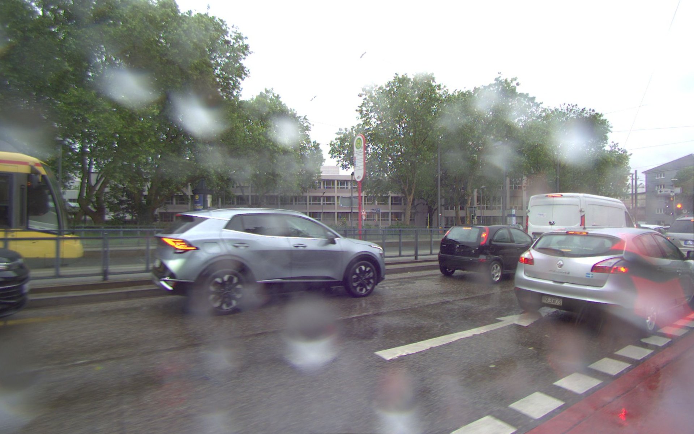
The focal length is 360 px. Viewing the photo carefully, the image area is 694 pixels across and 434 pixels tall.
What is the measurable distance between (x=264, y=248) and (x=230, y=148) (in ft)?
97.8

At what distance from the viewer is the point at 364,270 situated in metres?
7.12

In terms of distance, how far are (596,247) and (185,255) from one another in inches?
231

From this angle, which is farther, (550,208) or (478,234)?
(550,208)

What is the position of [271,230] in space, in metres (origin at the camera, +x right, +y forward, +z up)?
(-1.34, 6.06, -0.18)

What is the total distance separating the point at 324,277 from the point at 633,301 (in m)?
4.51

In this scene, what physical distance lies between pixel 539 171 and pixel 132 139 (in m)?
53.5

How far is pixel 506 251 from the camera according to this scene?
5.81 meters

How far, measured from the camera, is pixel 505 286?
5.66 metres

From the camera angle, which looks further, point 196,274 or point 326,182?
point 326,182

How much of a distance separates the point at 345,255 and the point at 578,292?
378 centimetres

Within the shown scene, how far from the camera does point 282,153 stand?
112 feet

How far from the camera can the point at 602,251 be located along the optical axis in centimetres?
483

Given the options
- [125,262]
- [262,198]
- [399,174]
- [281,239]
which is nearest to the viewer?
[281,239]

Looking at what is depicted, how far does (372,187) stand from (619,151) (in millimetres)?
41439

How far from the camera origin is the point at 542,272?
5310 millimetres

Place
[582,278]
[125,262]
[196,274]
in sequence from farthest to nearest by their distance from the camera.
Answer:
1. [125,262]
2. [196,274]
3. [582,278]

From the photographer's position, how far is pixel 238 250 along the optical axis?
18.6ft

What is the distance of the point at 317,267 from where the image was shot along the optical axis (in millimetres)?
6471

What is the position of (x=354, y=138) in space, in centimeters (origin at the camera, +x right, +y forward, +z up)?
(15, 1090, 239)

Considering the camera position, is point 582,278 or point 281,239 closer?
point 582,278

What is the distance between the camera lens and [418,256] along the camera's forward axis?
38.9 feet

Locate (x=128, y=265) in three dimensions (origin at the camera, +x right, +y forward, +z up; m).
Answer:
(-5.40, 8.70, -1.07)
